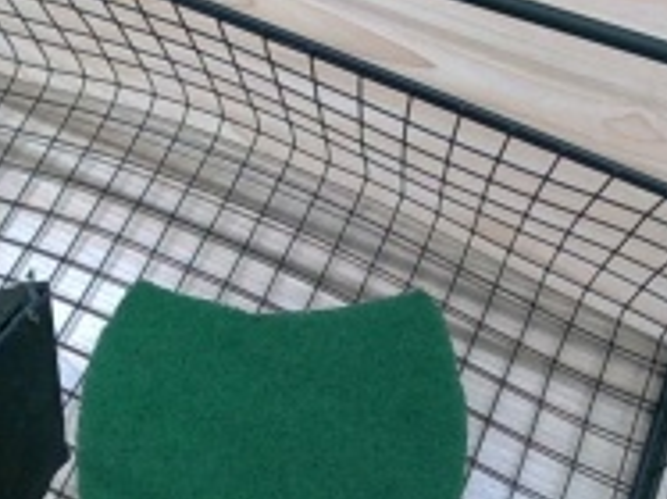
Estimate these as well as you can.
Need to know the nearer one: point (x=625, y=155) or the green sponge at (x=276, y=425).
the green sponge at (x=276, y=425)
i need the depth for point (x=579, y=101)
27.4 cm
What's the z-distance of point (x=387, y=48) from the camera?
28.3 cm
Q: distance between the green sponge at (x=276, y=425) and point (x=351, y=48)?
14.8 cm
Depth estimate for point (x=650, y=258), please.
24.7 cm
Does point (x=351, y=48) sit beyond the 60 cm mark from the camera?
no
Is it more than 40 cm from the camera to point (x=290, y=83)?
no
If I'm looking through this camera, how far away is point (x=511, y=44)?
28.4 cm
